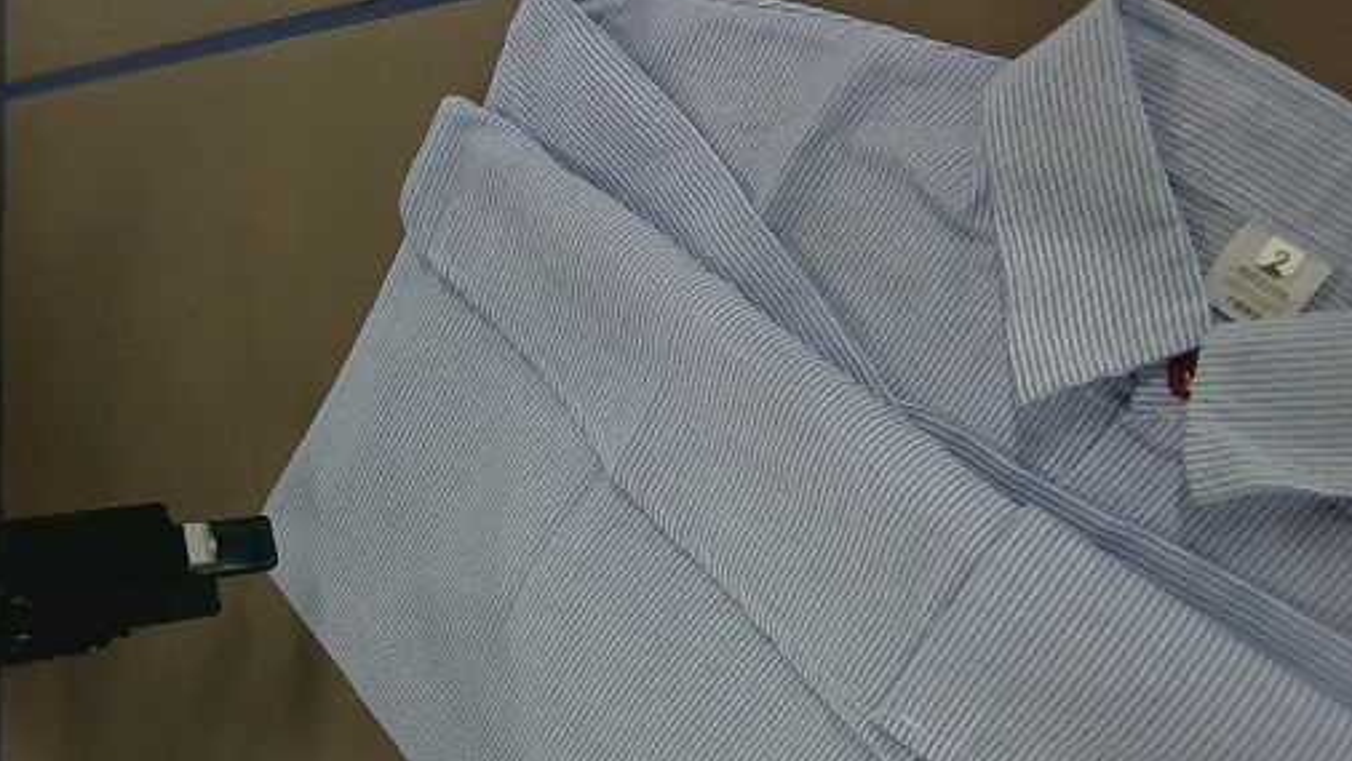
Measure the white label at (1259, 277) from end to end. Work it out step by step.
Physical span ≈ 2.5 cm
Edge pixels: (1223, 253), (1303, 307)
Span in pixels = √((1303 − 1223)² + (307 − 253)²) = 97 px
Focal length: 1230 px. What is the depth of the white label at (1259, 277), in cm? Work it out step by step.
Distance = focal length × physical span / span in pixels = 1230 × 2.5 / 97 = 31.7 cm
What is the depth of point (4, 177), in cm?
70.1
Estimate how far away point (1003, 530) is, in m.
0.36
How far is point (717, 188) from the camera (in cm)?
42.1
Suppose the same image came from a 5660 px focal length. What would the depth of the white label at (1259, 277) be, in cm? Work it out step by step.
Distance = focal length × physical span / span in pixels = 5660 × 2.5 / 97 = 145.9 cm
